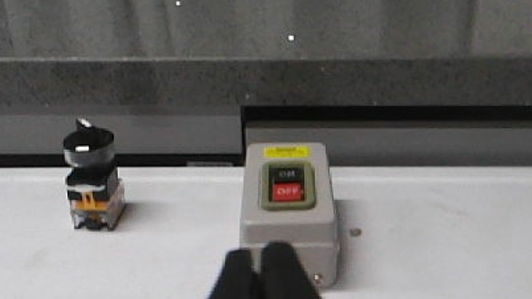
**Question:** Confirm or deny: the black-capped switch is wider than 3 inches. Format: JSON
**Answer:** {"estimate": false}

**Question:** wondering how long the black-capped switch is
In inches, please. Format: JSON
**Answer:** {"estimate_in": 3.0}

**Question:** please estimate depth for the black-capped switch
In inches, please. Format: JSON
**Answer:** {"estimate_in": 17.7}

